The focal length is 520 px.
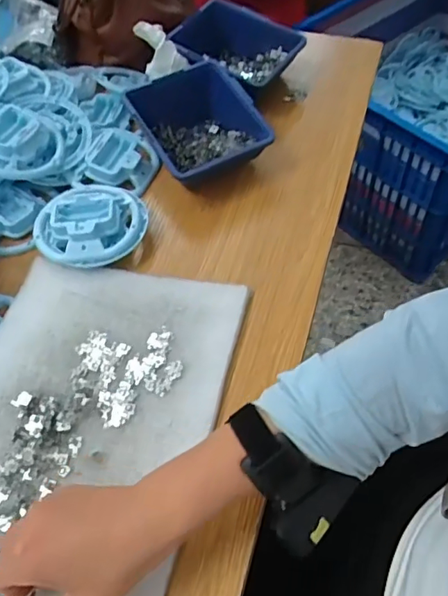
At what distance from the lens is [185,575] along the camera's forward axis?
0.358m

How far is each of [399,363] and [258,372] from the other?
15.4cm

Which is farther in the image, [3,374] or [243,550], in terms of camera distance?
[3,374]

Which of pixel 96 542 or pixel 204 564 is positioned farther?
pixel 204 564

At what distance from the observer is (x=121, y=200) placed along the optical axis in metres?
0.539

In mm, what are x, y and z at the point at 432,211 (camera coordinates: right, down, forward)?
(473, -196, 1155)

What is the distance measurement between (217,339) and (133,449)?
0.119 meters

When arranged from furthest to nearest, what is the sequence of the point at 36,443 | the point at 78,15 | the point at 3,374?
the point at 78,15, the point at 3,374, the point at 36,443

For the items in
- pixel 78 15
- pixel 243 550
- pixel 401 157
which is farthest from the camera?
pixel 401 157

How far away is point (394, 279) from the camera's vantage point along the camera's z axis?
132.3cm

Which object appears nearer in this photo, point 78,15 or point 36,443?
point 36,443

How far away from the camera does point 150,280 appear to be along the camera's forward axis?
19.86 inches

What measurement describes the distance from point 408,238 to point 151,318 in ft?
3.155

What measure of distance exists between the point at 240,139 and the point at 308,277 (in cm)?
18.4

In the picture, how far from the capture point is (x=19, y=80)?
2.032 feet

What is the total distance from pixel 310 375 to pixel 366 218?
3.604ft

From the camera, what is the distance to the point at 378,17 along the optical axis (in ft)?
4.682

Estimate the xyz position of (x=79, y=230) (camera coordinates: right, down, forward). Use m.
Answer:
(-0.137, -0.064, 0.508)

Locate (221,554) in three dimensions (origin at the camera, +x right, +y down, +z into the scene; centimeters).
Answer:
(-0.2, 18.5, 36.2)

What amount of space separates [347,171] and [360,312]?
73.6cm

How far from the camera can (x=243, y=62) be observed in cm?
67.7

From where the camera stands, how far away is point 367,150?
3.916ft

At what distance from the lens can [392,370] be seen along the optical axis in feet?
1.046
